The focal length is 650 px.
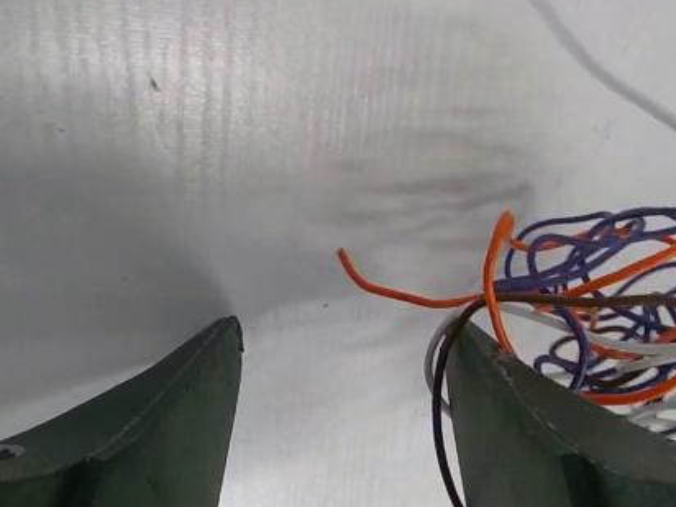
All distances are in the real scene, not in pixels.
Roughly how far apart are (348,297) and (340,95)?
4.9 centimetres

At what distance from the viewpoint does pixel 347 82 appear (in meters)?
0.14

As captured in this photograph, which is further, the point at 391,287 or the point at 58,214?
the point at 391,287

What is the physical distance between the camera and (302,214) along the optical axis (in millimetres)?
146

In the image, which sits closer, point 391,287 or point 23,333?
point 23,333

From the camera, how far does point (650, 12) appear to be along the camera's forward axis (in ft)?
0.60

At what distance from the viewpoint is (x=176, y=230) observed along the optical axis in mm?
133

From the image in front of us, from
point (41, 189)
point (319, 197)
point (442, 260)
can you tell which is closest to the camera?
point (41, 189)

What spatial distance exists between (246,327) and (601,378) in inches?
3.58

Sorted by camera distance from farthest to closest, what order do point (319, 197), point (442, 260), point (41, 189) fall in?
point (442, 260)
point (319, 197)
point (41, 189)

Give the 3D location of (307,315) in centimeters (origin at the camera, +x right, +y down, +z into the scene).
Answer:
(-0.7, 1.5, 15.5)

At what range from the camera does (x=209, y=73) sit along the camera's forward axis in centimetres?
12.7

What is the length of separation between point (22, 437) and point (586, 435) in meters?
0.07

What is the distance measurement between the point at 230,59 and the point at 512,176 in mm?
85

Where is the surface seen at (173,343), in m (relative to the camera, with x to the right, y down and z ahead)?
(-0.036, 0.020, 0.140)

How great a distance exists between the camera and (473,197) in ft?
0.56

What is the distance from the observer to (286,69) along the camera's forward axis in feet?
0.44

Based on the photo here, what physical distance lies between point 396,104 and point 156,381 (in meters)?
0.08

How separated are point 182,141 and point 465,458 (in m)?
0.08

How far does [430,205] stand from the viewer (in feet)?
0.54

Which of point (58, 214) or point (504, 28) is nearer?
point (58, 214)

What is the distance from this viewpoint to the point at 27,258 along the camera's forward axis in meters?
0.12

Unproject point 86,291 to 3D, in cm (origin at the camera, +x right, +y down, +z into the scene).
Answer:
(-5.0, 0.7, 12.7)
